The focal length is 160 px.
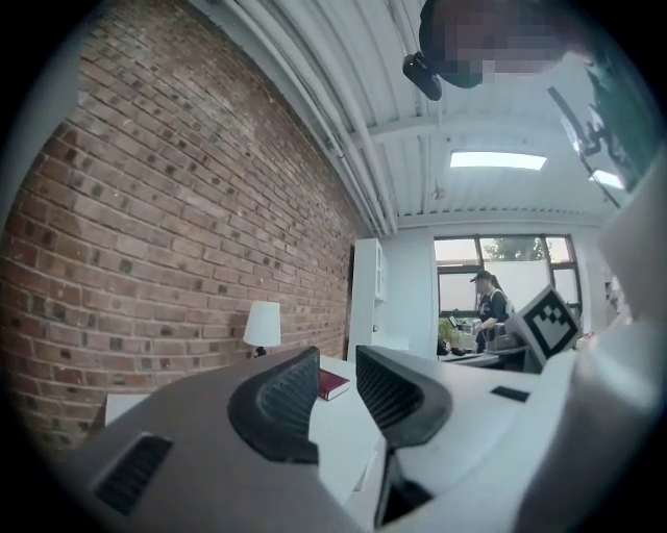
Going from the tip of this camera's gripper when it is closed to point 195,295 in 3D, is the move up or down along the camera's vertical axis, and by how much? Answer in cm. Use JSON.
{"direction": "down", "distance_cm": 4.8}

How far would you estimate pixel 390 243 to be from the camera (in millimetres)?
2918

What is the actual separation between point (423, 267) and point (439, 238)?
0.766 m

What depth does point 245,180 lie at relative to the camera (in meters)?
0.643

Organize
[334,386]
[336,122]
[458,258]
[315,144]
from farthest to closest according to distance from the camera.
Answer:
[458,258] → [315,144] → [336,122] → [334,386]

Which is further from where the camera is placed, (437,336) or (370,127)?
(437,336)

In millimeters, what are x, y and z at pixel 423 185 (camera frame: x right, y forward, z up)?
(1318, 2044, 1236)

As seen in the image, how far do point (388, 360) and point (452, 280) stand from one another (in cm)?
324.7

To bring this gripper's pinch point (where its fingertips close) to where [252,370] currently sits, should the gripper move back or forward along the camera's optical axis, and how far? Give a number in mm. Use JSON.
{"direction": "back", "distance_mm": 43}

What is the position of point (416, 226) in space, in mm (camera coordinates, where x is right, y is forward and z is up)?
(1521, 2755, 781)

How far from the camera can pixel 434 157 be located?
1.539 metres

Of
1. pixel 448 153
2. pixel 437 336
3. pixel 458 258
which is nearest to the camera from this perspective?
pixel 448 153

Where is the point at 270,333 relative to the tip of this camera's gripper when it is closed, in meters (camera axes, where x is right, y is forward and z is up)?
(-0.266, 0.453, -0.208)

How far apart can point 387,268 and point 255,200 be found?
90.19 inches

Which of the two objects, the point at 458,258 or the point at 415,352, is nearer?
the point at 415,352

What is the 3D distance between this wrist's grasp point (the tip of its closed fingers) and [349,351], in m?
1.622

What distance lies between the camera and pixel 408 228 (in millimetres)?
2858

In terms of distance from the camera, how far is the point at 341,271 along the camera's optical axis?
1592mm

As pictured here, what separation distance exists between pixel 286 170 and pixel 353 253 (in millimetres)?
1269

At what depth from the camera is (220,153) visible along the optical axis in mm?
506

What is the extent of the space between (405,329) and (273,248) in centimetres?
250.2

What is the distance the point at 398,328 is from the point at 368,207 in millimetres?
2021

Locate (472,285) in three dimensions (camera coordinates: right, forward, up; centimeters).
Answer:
(250.8, 235.6, -34.1)

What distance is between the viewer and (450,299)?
2.465 meters

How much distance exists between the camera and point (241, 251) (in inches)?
25.22

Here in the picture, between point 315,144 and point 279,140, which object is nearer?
point 279,140

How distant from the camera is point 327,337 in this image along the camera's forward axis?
129.2 cm
